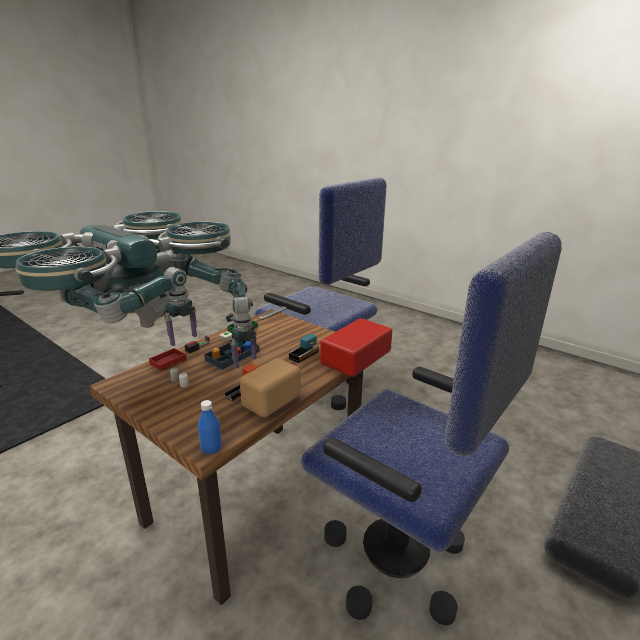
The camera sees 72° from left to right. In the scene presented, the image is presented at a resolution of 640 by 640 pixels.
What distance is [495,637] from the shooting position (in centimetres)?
159.4

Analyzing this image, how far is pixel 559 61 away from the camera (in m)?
2.961

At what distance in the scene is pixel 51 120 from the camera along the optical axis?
5234 millimetres

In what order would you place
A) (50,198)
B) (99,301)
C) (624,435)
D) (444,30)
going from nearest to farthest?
(99,301), (624,435), (444,30), (50,198)

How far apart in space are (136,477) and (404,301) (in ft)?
9.866

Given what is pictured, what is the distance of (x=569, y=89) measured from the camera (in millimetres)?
2974

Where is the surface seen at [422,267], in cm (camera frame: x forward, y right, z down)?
(410.6, 95.5, -48.9)

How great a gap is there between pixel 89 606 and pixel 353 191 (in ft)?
7.005

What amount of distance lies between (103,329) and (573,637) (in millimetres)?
3769

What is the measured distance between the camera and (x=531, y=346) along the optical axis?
135.7cm

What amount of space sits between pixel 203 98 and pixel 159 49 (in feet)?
3.157

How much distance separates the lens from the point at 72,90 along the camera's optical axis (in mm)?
5319

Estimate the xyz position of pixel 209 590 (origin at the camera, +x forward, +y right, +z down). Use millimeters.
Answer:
(1742, -437, 1070)

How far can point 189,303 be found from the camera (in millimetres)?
1529

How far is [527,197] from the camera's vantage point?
10.991 feet

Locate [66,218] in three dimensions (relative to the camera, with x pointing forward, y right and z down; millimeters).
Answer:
(5653, -3252, -1302)

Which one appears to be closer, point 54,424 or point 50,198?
point 54,424

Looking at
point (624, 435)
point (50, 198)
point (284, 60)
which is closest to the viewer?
point (624, 435)

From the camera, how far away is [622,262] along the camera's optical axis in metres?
3.096

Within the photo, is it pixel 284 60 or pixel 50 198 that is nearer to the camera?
pixel 284 60

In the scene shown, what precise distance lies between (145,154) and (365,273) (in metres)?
3.860

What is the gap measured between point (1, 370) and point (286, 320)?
235.1cm
